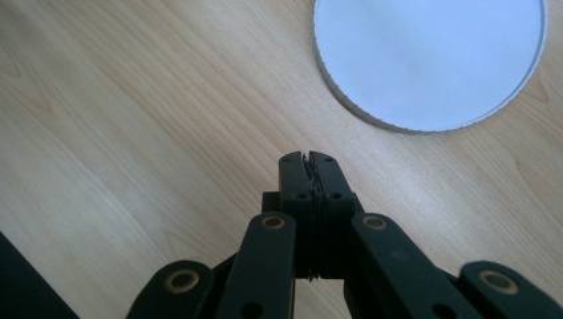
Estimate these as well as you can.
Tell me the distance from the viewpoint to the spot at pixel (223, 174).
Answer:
229 millimetres
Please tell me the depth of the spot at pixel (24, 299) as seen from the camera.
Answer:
234 millimetres
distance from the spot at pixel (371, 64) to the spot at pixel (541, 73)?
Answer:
134 millimetres
